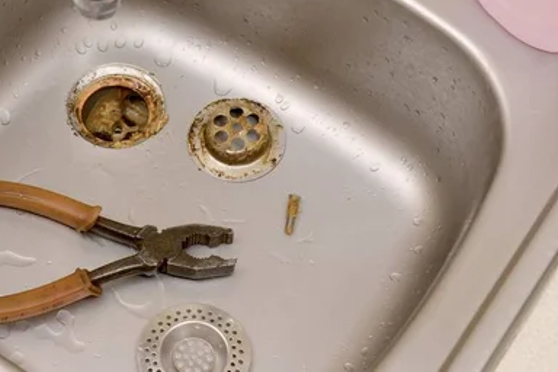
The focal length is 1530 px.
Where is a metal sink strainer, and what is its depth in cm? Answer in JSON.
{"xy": [236, 140], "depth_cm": 105.7}
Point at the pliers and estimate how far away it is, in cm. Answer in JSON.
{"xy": [82, 221], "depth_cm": 100.2}
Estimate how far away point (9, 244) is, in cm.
101.2
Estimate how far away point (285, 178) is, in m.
1.042
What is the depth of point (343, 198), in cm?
103.1
